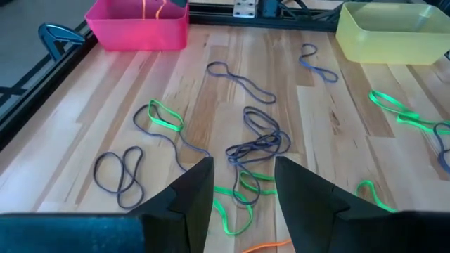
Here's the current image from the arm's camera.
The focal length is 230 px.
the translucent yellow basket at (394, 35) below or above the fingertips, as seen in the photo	above
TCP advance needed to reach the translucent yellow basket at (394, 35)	12.9 in
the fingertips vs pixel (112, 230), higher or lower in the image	higher
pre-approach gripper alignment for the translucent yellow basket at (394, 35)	11.0 in to the right / 2.9 in up
